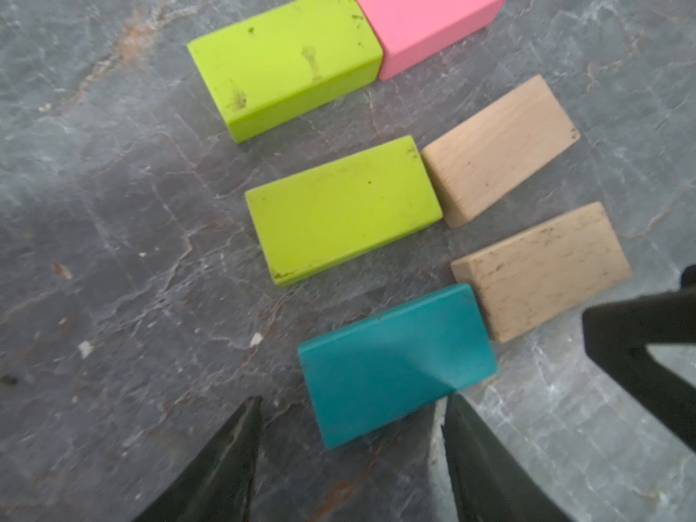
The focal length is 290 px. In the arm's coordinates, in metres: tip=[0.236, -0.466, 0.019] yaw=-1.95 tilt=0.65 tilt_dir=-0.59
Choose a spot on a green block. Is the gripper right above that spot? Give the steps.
Green block: pixel (281, 62)
Spot straight below the gripper: (350, 418)
Gap right in the picture: about -0.024 m
Gap up in the picture: about 0.110 m
Picture right, in the arm's axes = (cos(yaw), sin(yaw)) = (cos(-1.95), sin(-1.95)) = (-0.370, -0.929)
Picture up, in the arm's axes = (-sin(yaw), cos(yaw)) = (0.929, -0.370)
Move = gap right * picture right + gap up * picture up = -0.024 * (-0.370, -0.929) + 0.110 * (0.929, -0.370) = (0.111, -0.018) m
Goal = tip + move = (0.236, -0.466) + (0.111, -0.018) = (0.347, -0.484) m
Length of the move = sqrt(0.111^2 + (-0.018)^2) = 0.112 m
Lined up (within 0.02 m)? 0.112 >= 0.02, so no
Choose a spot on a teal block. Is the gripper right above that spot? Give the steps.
Teal block: pixel (394, 361)
Spot straight below the gripper: (350, 418)
Gap right in the picture: about 0.014 m
Gap up in the picture: about 0.017 m
Picture right, in the arm's axes = (cos(yaw), sin(yaw)) = (cos(-1.95), sin(-1.95)) = (-0.370, -0.929)
Picture up, in the arm's axes = (-sin(yaw), cos(yaw)) = (0.929, -0.370)
Move = gap right * picture right + gap up * picture up = 0.014 * (-0.370, -0.929) + 0.017 * (0.929, -0.370) = (0.011, -0.019) m
Goal = tip + move = (0.236, -0.466) + (0.011, -0.019) = (0.247, -0.485) m
Length of the move = sqrt(0.011^2 + (-0.019)^2) = 0.022 m
Lined up (within 0.02 m)? 0.022 >= 0.02, so no
